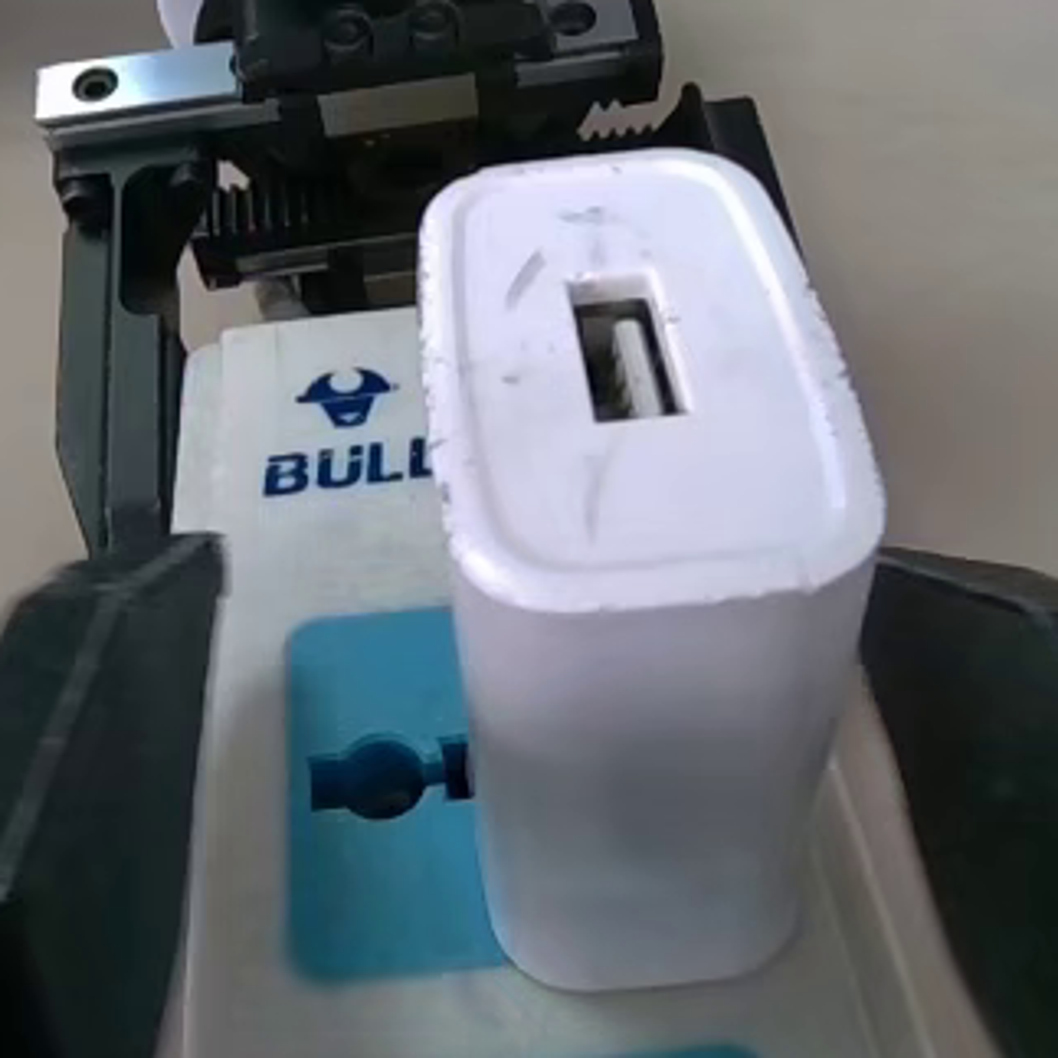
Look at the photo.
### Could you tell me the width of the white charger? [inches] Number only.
1.0

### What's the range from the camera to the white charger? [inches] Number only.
3.0

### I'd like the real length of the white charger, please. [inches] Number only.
2.5

